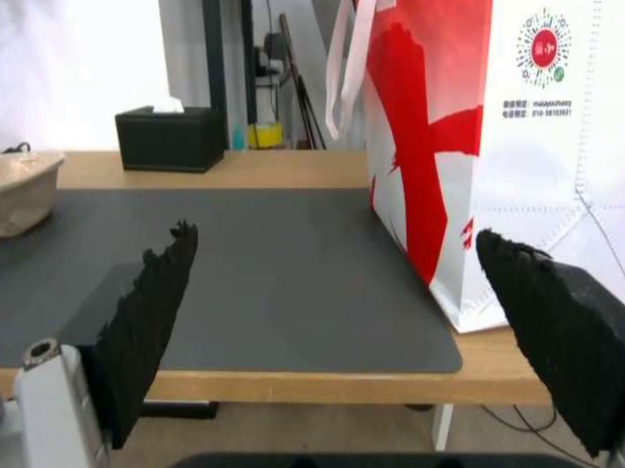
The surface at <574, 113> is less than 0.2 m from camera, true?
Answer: Nope
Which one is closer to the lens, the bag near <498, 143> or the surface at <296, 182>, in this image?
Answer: The bag near <498, 143>
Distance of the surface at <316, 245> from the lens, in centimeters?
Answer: 46.9 cm
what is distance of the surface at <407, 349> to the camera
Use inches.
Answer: 12.4 in
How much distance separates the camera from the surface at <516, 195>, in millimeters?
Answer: 290 mm
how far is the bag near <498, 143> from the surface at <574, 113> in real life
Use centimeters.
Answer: 6.4 cm
